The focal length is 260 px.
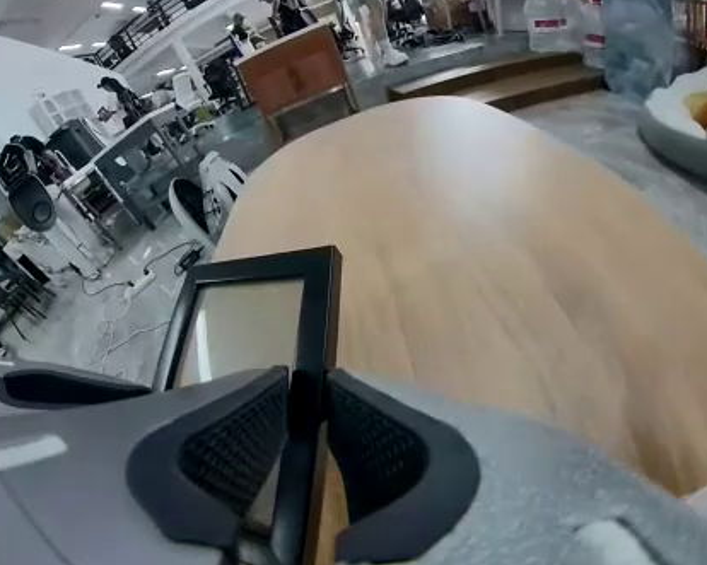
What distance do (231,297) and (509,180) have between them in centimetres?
29.8

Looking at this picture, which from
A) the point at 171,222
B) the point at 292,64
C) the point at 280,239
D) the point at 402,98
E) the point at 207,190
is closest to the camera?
the point at 280,239

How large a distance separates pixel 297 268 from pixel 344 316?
0.338 feet

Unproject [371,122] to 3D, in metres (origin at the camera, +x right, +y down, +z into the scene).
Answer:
(0.048, -0.335, 0.483)

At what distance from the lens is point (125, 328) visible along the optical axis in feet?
3.381

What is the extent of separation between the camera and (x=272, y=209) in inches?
14.64

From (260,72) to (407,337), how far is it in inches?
63.38

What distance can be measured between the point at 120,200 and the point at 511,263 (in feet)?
10.242

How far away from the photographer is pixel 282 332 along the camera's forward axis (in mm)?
117

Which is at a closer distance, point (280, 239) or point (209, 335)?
point (209, 335)

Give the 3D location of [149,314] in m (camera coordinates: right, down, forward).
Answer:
(-0.995, 0.196, 1.043)

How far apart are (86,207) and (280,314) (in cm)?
285.8

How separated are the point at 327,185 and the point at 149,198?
7.668ft

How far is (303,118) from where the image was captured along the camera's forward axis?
1.617 meters

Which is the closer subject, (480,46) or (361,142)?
(361,142)

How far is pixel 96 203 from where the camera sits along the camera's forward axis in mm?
1823

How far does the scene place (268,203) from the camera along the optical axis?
1.269 ft

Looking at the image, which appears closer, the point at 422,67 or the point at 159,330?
the point at 159,330

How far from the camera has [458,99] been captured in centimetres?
43.5

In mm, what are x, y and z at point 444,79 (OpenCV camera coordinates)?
(645, -1269, 1344)

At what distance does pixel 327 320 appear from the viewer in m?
0.115

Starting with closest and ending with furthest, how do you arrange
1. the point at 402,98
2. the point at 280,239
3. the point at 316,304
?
1. the point at 316,304
2. the point at 280,239
3. the point at 402,98

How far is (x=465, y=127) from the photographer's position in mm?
356
